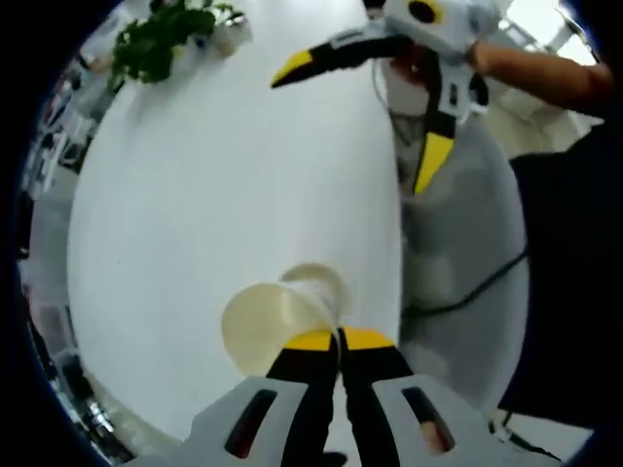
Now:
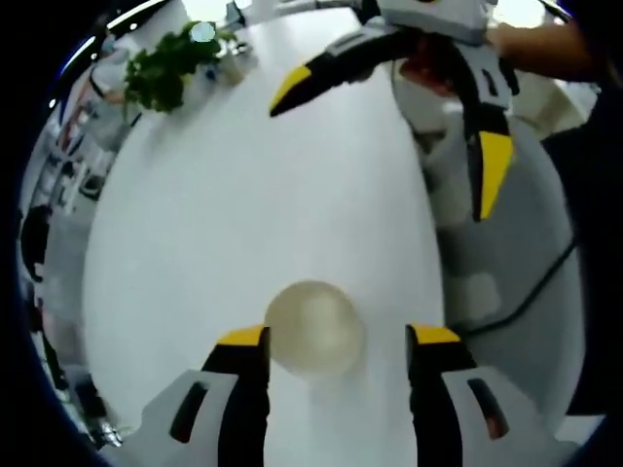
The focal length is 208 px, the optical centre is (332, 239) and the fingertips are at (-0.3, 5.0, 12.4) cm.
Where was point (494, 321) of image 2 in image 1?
[445, 306]
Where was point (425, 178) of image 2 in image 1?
[398, 168]
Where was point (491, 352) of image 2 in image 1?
[439, 333]
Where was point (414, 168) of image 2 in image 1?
[390, 157]
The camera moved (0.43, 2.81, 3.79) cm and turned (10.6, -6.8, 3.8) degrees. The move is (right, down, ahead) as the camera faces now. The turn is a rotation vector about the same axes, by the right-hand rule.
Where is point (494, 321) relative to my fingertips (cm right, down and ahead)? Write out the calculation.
In image 1: (445, 306)
Lens distortion: too large to triangulate
Estimated depth: about 17.9 cm
Right of the camera: about 19.6 cm
Down from the camera: about 9.9 cm
From the fingertips = (right, down, depth) - fingertips = (19.6, 9.9, 17.9) - (-0.3, 5.0, 12.4) = (19.9, 4.9, 5.5) cm
Between the fingers? no
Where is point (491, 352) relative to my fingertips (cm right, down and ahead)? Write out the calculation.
In image 1: (439, 333)
Lens distortion: too large to triangulate
Estimated depth: about 16.9 cm
Right of the camera: about 19.3 cm
Down from the camera: about 13.8 cm
From the fingertips = (right, down, depth) - fingertips = (19.3, 13.8, 16.9) - (-0.3, 5.0, 12.4) = (19.6, 8.8, 4.5) cm
Between the fingers? no
